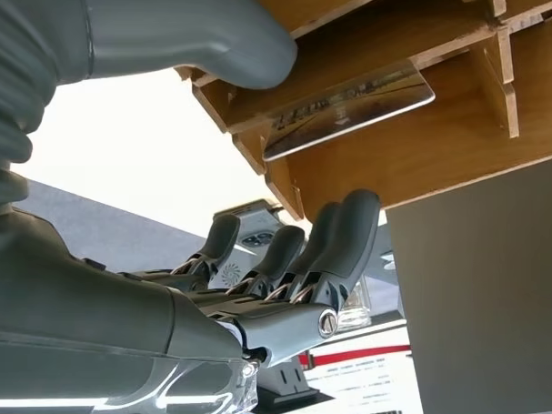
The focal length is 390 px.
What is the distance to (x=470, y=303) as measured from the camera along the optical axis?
261 millimetres

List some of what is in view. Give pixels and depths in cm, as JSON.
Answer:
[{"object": "glossy printed card", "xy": [348, 107], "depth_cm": 12.4}]

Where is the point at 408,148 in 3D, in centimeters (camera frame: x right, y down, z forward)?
(6.1, -2.7, 17.7)

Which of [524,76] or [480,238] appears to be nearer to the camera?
[524,76]

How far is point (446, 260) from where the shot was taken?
0.286 metres

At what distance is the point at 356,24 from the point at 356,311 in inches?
17.22

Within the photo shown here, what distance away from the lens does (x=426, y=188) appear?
6.57 inches

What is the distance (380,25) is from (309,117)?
5.1cm

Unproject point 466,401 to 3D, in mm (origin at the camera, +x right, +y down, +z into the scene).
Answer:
(118, 121, 234)

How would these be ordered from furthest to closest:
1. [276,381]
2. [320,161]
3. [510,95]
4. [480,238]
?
[276,381]
[480,238]
[320,161]
[510,95]

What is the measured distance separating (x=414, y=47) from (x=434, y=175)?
0.057 metres

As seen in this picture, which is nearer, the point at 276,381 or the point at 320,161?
the point at 320,161

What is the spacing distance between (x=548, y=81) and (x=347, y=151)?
9.0 cm

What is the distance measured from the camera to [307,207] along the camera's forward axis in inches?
7.48

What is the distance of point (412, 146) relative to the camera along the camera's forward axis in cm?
17.6

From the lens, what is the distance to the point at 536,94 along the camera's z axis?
16.0 cm

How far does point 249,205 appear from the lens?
479 mm

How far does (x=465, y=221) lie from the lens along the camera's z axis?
29.2cm
